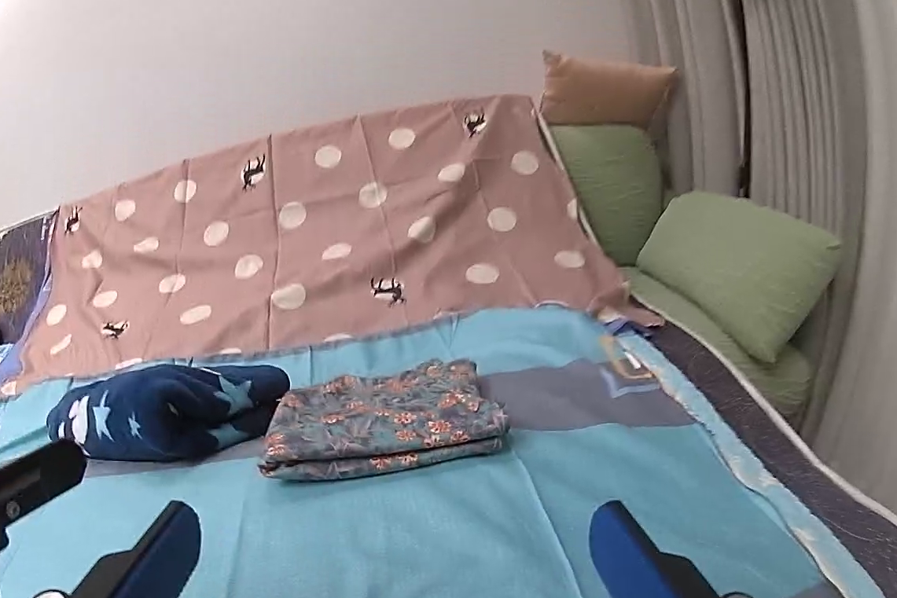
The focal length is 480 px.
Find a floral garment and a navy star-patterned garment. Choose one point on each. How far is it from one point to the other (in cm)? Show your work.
Floral garment: pixel (351, 426), depth: about 45.7 cm
Navy star-patterned garment: pixel (158, 412), depth: about 42.9 cm
Offset in the image plane: about 18.8 cm
Depth offset = 45.7 - 42.9 = 2.8 cm
Distance = sqrt(offset in the image plane^2 + depth offset^2) = sqrt(18.8^2 + 2.8^2) = 19.0 cm
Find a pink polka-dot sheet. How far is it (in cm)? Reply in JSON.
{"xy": [368, 224], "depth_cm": 108.9}
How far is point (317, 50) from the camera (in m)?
1.13
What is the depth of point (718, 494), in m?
0.37
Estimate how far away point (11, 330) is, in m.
1.07
